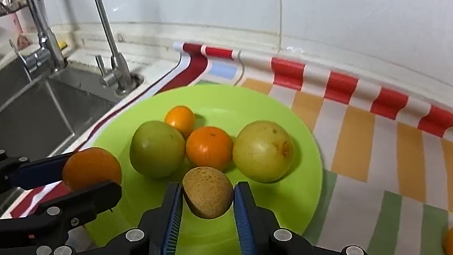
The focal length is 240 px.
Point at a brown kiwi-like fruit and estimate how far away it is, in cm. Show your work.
Location: (208, 192)
Endpoints: (185, 197), (232, 187)
Size in pixels = √((232 - 185)² + (197 - 187)²) = 48 px
Actual size ≈ 2.4 cm
Depth = focal length × actual size / size in pixels = 240 × 2.4 / 48 = 12.0 cm
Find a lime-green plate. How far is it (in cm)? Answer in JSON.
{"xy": [299, 200], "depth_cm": 17.1}
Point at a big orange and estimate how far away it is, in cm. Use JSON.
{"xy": [91, 168], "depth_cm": 13.8}
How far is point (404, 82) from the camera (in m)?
0.220
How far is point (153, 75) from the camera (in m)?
0.374
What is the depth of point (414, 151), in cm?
19.8
